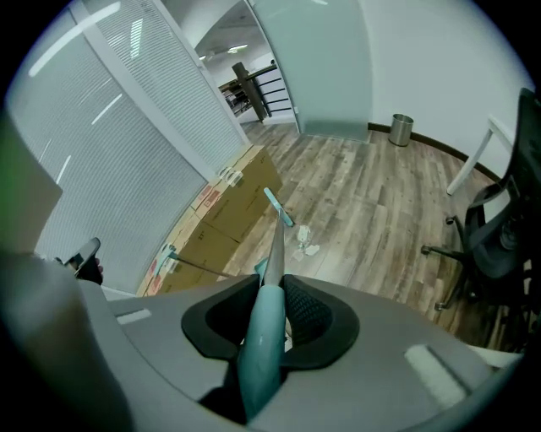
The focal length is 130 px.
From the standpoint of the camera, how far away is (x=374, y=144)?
1083 mm

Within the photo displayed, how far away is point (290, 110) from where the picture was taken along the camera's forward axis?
187.3 cm

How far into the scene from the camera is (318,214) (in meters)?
0.95

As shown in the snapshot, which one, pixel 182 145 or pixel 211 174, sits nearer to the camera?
pixel 182 145

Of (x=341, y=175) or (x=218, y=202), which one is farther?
(x=341, y=175)

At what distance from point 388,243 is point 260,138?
2.23 meters

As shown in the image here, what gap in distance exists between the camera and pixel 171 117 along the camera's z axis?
0.55 metres

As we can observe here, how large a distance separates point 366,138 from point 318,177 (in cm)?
80.9

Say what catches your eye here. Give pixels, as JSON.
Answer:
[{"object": "long broom", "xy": [258, 359]}, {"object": "black office chair", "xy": [499, 237]}]

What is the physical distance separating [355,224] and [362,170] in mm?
556

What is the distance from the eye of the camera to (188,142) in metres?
0.70

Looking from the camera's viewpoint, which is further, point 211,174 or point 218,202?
point 211,174

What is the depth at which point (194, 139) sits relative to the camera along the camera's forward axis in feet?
2.41

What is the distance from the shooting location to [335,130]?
1.30 m

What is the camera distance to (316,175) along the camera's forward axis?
115.5cm

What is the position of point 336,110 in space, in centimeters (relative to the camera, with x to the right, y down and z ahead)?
(69.9, -114.6, 110.6)

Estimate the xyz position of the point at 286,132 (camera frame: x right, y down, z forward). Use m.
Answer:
(0.218, -1.296, 1.816)

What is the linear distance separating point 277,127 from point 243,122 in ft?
4.97
